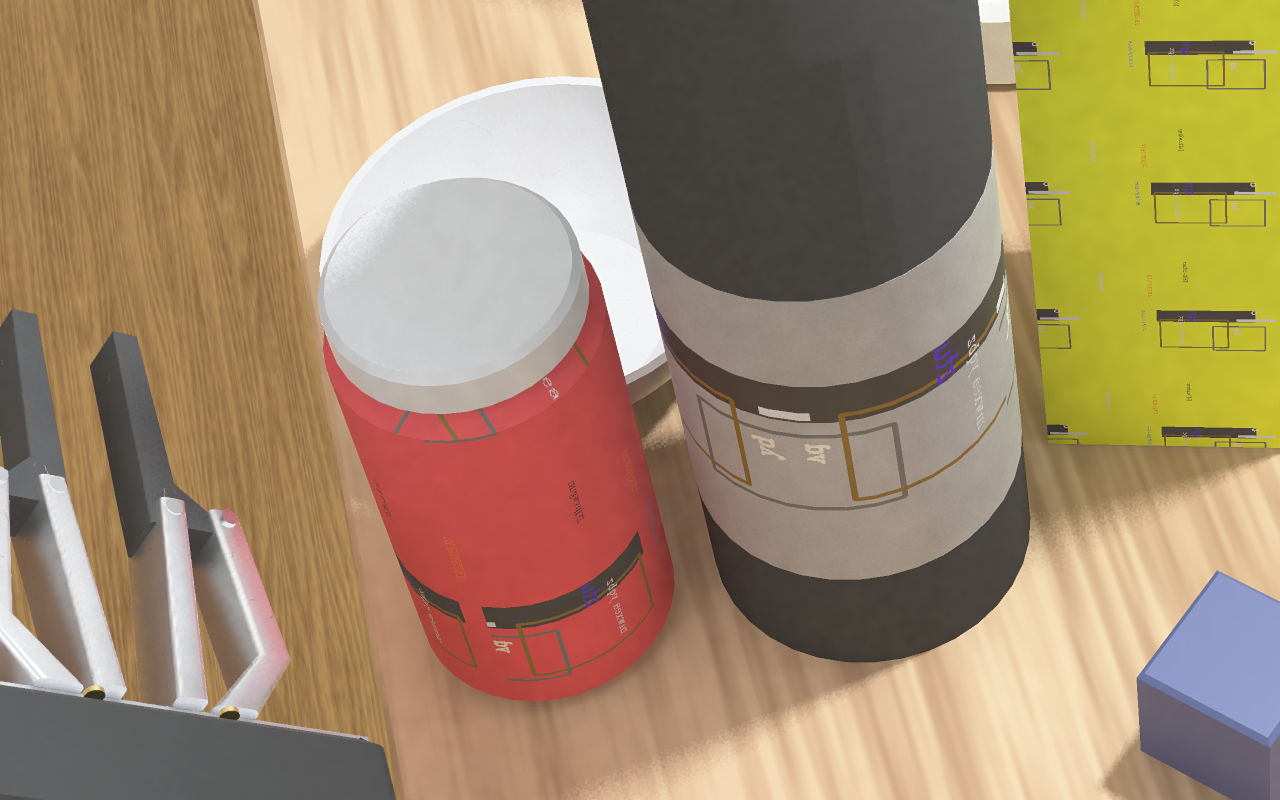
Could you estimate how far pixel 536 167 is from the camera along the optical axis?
3.199ft

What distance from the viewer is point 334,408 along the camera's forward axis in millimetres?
953

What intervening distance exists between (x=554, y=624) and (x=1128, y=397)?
17.1cm

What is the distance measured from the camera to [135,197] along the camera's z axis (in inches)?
86.29

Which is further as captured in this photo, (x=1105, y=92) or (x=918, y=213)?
(x=1105, y=92)

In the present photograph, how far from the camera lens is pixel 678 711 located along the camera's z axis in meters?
0.871

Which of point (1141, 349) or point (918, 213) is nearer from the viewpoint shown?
point (918, 213)

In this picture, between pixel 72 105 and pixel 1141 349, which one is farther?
pixel 72 105

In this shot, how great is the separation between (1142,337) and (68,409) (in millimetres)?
1325

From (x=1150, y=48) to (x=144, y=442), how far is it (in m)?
0.262

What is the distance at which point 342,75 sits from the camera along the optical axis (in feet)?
3.397

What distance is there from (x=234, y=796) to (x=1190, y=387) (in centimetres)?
30.0

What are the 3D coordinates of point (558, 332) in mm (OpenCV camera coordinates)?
(-19, -16, 774)

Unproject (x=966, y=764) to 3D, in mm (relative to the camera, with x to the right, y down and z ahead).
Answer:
(85, 95, 847)

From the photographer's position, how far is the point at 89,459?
2059mm

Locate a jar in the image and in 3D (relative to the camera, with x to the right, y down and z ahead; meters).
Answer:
[498,436], at (-0.034, 0.009, 0.780)

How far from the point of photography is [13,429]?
78.2 centimetres

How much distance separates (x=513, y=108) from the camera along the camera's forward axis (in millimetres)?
967
